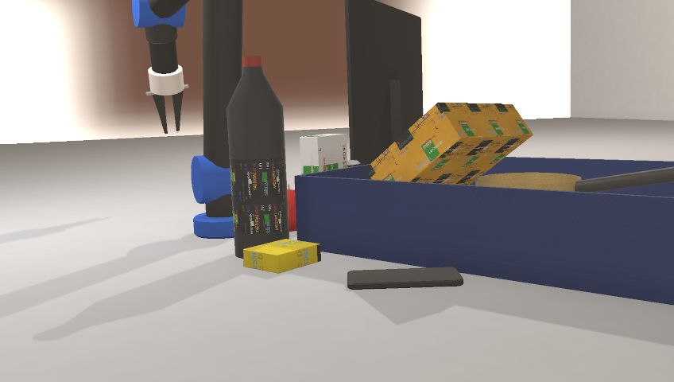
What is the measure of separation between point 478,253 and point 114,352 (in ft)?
1.573

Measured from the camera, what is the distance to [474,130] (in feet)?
3.313

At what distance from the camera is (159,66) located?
1.530 meters

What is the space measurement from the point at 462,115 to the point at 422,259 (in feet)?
0.712

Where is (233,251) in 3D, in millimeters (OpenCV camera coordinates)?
(-170, 99, 1141)

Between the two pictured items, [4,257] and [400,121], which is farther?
[400,121]

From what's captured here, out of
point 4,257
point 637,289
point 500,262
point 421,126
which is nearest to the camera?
point 637,289

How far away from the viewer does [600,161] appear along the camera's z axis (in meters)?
1.201

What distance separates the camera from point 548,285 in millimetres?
870

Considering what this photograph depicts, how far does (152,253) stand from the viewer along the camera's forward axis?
1153 millimetres

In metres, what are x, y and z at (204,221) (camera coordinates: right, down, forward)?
(-0.238, 0.055, 1.256)

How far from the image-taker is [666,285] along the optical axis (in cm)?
77.8

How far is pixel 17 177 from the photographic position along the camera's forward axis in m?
2.576

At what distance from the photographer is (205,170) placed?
1240 mm

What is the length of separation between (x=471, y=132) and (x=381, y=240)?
0.206m

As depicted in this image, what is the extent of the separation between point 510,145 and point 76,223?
36.24 inches

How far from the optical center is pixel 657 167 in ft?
3.744

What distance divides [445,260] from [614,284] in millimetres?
230

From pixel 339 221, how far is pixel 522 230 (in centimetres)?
30.5

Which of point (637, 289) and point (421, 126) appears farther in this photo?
point (421, 126)

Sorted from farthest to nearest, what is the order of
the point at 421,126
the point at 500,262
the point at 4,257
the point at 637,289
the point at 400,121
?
1. the point at 400,121
2. the point at 4,257
3. the point at 421,126
4. the point at 500,262
5. the point at 637,289

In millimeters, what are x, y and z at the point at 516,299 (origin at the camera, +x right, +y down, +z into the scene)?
(210, 127, 819)
